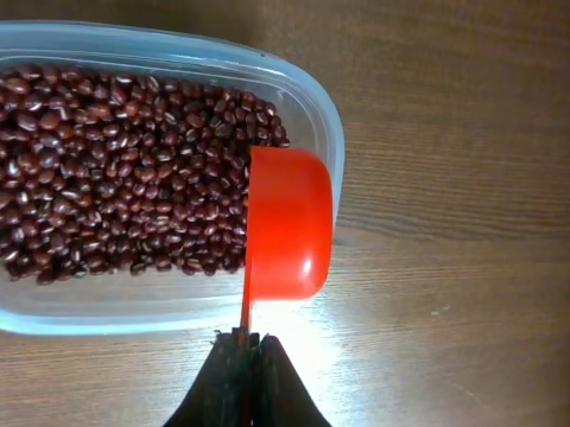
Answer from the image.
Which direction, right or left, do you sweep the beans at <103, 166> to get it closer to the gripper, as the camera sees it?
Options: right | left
right
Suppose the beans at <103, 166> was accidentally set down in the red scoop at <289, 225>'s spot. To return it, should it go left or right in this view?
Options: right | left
left
